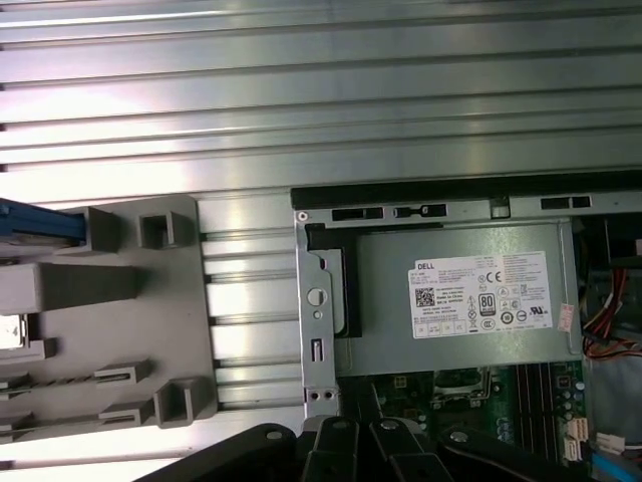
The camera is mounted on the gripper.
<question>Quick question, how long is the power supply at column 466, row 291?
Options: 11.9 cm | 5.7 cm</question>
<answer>11.9 cm</answer>
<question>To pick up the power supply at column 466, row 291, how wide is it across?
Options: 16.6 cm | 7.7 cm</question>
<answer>7.7 cm</answer>
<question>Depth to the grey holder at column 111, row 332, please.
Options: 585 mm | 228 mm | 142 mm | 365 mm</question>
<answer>365 mm</answer>
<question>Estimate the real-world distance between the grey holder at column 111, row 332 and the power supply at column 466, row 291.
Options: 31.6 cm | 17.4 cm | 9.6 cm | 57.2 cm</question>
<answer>31.6 cm</answer>
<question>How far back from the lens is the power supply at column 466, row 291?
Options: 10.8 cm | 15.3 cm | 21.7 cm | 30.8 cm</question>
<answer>21.7 cm</answer>
